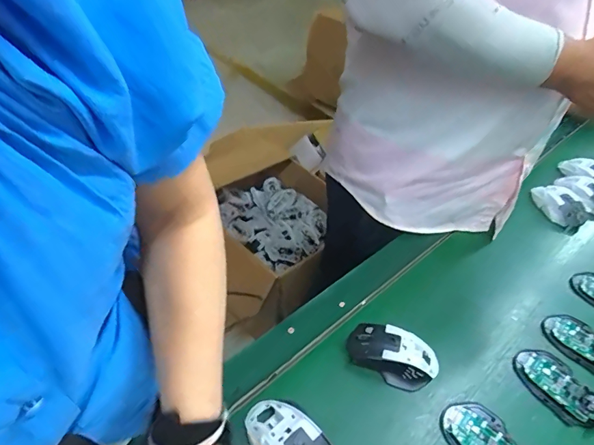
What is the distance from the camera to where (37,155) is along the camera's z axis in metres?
0.183

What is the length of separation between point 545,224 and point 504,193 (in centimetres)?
16.6

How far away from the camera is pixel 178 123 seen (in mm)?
244

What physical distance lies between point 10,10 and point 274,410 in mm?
440

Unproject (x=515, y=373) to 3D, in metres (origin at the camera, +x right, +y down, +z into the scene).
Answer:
(0.291, 0.201, 0.564)

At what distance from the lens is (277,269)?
1274 mm

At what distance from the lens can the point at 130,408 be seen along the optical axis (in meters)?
0.373

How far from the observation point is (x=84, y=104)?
18.4cm

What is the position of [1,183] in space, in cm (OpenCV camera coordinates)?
(-11.8, -1.6, 17.4)

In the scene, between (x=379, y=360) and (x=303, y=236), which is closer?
(x=379, y=360)

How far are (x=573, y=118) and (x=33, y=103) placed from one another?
109.5 centimetres

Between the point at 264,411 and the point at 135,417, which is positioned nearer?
the point at 135,417

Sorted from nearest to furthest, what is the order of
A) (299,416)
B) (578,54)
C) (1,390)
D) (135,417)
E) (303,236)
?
1. (1,390)
2. (135,417)
3. (299,416)
4. (578,54)
5. (303,236)

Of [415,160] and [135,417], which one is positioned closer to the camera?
[135,417]

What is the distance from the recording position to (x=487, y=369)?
0.570 metres

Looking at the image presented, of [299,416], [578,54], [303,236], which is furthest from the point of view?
[303,236]

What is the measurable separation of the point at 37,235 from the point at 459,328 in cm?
76.7

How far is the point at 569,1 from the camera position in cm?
53.2

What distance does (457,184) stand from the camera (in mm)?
684

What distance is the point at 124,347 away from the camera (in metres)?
0.340

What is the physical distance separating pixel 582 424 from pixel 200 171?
1.797 feet

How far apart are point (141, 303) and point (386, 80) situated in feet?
1.333

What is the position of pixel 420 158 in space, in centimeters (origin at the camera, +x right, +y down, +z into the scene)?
(18.8, -9.8, 64.9)
